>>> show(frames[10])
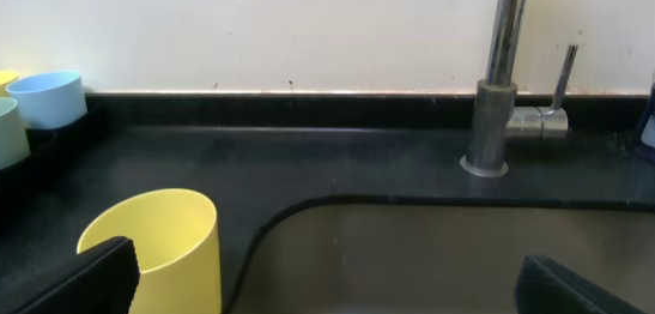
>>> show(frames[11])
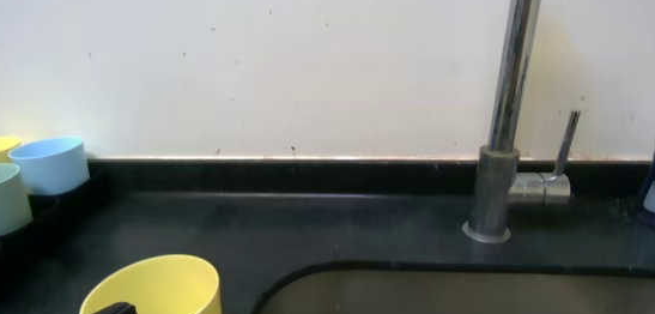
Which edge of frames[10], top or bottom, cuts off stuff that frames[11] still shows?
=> top
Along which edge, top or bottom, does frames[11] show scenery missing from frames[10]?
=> top
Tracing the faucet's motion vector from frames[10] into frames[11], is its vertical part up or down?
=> down
